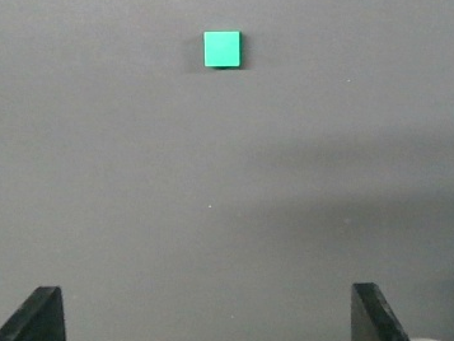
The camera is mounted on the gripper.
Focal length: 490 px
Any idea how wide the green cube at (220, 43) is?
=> 4 cm
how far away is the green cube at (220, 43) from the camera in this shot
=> 51 cm
